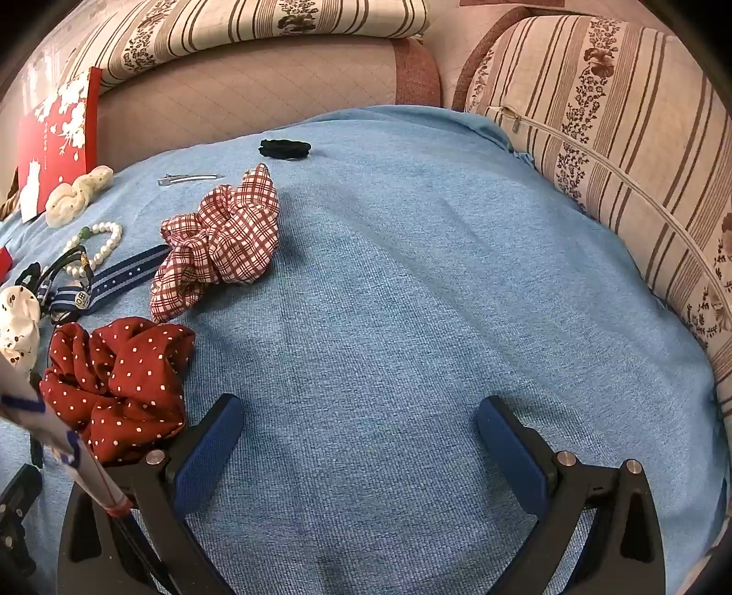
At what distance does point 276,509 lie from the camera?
0.08 metres

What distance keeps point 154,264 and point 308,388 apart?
0.435ft

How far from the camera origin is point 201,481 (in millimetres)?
63

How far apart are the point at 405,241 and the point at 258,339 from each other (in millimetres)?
102

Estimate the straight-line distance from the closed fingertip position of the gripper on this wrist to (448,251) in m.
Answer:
0.10

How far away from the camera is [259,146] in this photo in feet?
0.92

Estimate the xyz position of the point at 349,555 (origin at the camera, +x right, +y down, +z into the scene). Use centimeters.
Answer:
(-0.4, 7.9, 6.9)

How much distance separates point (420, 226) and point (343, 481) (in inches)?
6.07

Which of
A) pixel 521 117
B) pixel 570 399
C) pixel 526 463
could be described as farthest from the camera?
pixel 521 117

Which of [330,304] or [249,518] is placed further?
[330,304]

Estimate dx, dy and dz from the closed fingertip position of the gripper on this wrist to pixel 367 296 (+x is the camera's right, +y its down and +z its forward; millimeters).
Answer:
(2, -46, 7)

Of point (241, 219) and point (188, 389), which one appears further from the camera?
point (241, 219)

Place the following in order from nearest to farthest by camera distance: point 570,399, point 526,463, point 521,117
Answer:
1. point 526,463
2. point 570,399
3. point 521,117

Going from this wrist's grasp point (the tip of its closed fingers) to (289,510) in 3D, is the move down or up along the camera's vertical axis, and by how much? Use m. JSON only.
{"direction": "down", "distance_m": 0.030}

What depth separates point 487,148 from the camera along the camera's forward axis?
31.1cm

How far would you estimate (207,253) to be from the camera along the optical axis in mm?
117

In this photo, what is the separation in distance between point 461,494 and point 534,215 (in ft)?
0.69

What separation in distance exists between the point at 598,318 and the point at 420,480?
15.3cm

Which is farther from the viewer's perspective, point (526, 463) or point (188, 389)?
point (188, 389)

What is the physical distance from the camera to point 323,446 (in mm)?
93

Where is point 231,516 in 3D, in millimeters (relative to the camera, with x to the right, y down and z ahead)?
(-46, 72, 74)

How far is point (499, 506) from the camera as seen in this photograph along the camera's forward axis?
0.08 metres

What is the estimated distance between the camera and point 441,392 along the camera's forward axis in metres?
0.11

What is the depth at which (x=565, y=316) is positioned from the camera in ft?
0.44

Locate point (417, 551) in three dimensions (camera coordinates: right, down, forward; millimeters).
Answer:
(19, 80, 69)

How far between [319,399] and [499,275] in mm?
123

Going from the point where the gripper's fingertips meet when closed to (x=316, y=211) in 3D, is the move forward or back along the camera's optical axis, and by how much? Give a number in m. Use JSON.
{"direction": "forward", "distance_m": 0.043}
